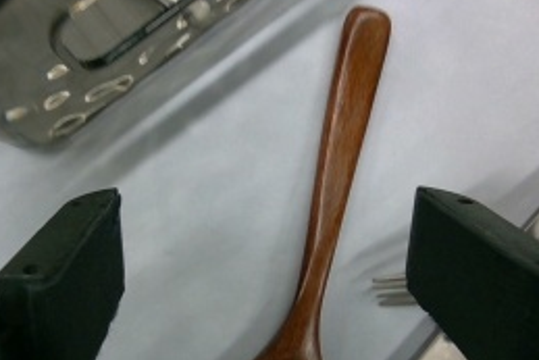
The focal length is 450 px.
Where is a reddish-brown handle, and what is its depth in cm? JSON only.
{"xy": [358, 61], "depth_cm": 15.2}
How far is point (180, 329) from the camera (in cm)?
15.0
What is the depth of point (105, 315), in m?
0.089
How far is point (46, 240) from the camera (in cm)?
7.8
